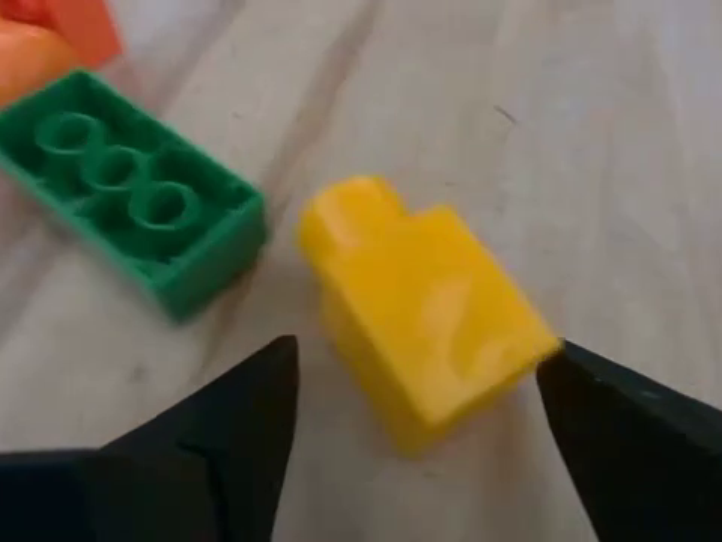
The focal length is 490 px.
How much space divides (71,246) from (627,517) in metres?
0.133

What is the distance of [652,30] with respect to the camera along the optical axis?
196 millimetres

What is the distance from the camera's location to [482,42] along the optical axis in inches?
7.14

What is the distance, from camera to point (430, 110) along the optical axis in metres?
0.160

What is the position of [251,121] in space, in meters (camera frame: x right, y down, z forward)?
(-0.033, -0.046, 0.151)

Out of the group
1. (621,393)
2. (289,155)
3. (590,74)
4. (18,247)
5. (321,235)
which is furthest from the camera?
(590,74)

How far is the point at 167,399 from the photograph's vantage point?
0.107m

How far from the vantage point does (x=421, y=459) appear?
10.5 cm

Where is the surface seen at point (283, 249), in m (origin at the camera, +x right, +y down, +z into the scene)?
(-0.020, -0.006, 0.129)

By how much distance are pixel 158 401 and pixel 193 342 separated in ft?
0.048

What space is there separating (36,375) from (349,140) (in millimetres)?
101

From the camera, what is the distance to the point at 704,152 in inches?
6.37

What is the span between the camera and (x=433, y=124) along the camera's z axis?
0.157 meters

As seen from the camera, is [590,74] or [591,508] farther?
[590,74]

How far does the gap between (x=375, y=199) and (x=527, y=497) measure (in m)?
0.071

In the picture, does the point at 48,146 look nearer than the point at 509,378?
No

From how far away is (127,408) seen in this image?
0.345 feet

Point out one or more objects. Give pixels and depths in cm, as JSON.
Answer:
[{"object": "yellow brick", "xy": [427, 307], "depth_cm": 8.7}, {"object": "green brick", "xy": [118, 179], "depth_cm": 11.6}]
